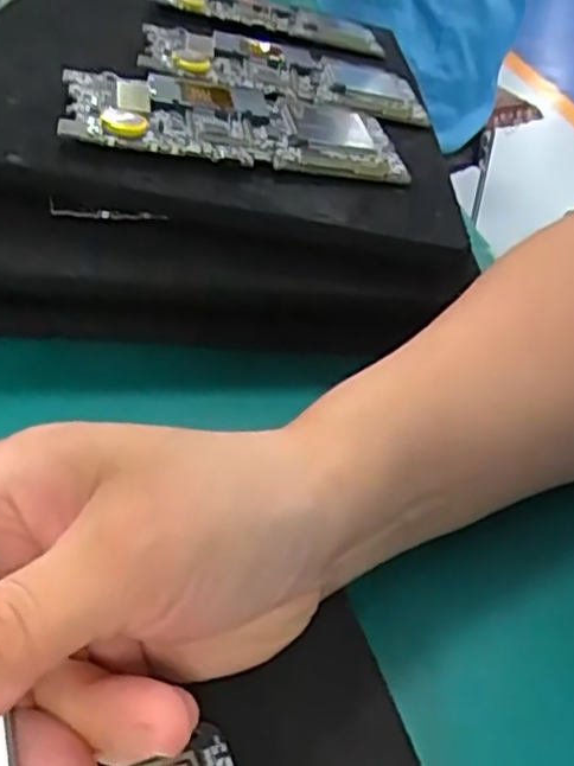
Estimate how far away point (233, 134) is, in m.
0.355
